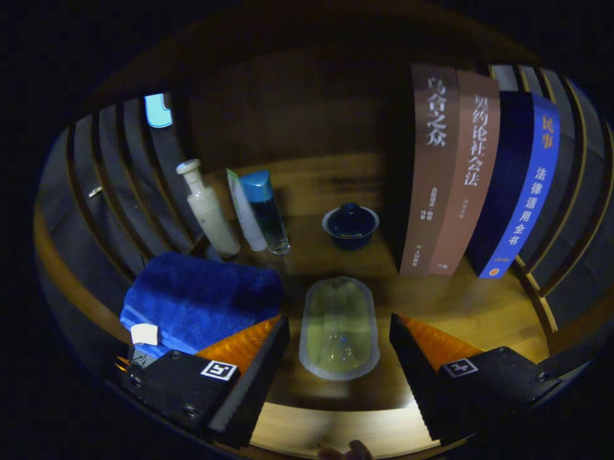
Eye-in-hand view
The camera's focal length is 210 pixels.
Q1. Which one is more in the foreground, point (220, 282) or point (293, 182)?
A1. Point (220, 282).

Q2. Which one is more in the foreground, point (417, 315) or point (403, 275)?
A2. Point (417, 315).

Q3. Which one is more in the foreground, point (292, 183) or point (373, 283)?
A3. Point (373, 283).

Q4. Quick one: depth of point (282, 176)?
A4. 35.3 cm.

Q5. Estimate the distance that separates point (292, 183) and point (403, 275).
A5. 24.9 cm.

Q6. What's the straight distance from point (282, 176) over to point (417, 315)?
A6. 31.6 cm.

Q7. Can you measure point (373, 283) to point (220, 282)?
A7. 17.6 cm.

